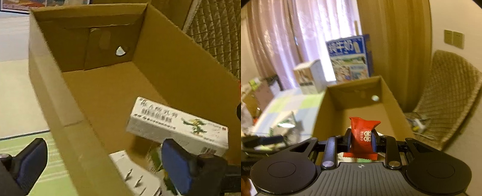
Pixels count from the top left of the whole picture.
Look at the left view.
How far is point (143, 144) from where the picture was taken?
38.2 centimetres

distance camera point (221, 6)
76.6 centimetres

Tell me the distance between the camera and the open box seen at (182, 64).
40.6 centimetres

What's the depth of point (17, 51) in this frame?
47.4 centimetres

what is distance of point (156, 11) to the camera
42.9 centimetres

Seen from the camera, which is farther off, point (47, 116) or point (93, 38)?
point (93, 38)

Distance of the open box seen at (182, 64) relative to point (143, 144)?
13.5 centimetres

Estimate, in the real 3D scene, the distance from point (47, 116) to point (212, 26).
64.7 centimetres

